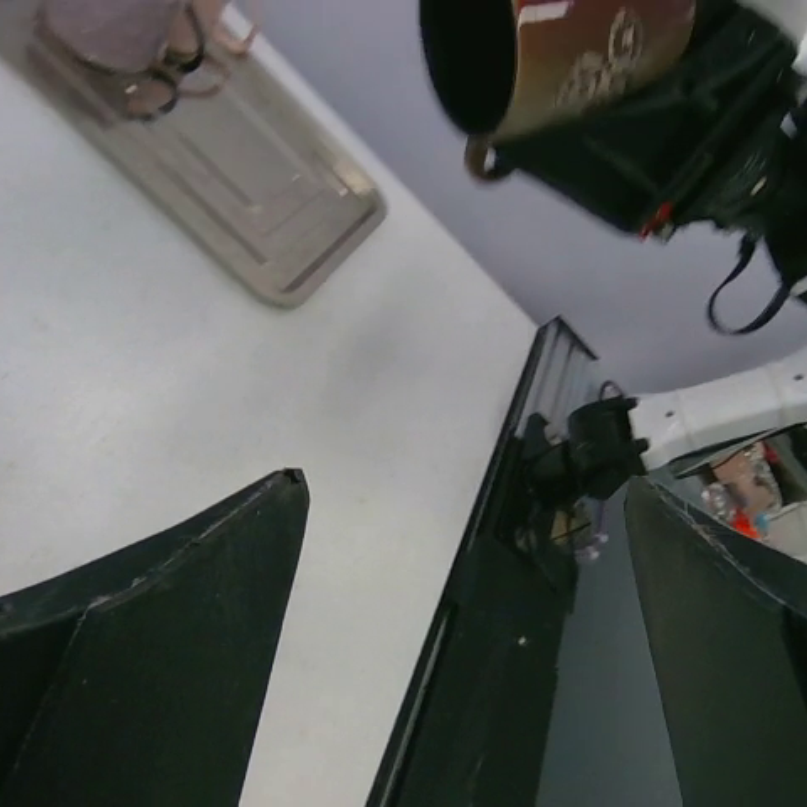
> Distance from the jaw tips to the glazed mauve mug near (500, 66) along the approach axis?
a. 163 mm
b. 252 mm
a
